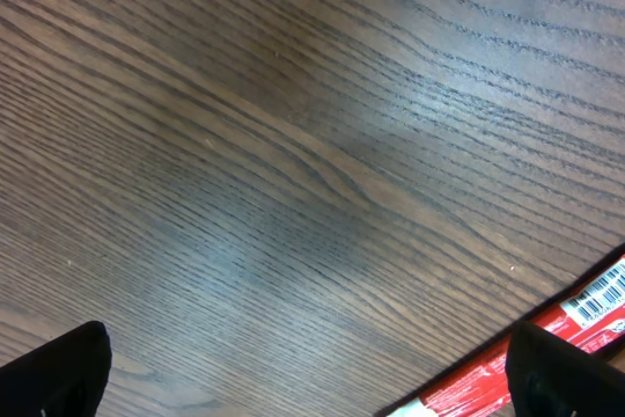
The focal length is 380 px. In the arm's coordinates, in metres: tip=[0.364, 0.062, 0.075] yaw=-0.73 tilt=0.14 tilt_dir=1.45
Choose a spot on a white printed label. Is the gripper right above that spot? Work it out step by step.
White printed label: at (616, 285)
Spot straight below the gripper: (315, 222)
Gap right in the picture ≈ 0.134 m
Gap up in the picture ≈ -0.021 m
Picture right, in the arm's axes = (cos(yaw), sin(yaw)) = (cos(-0.73), sin(-0.73)) = (0.745, -0.667)
Picture up, in the arm's axes = (-sin(yaw), cos(yaw)) = (0.667, 0.745)
Move = gap right * picture right + gap up * picture up = 0.134 * (0.745, -0.667) + (-0.021) * (0.667, 0.745) = (0.086, -0.105) m
Goal = tip + move = (0.364, 0.062) + (0.086, -0.105) = (0.450, -0.043) m
Distance to move = sqrt(0.086^2 + (-0.105)^2) = 0.136 m
Lined up (within 0.02 m)? 0.136 >= 0.02, so no
